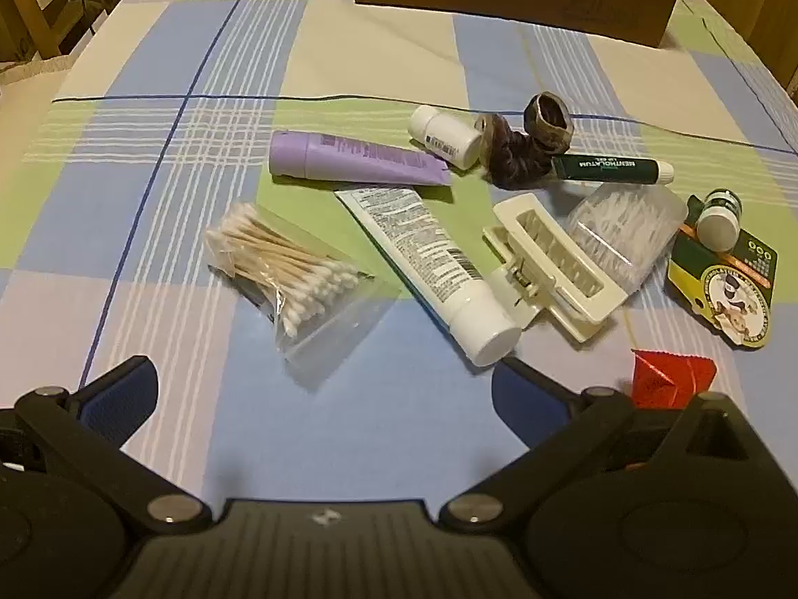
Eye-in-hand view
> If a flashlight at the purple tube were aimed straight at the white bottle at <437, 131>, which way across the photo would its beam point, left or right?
right
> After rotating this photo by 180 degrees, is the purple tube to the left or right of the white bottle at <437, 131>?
right
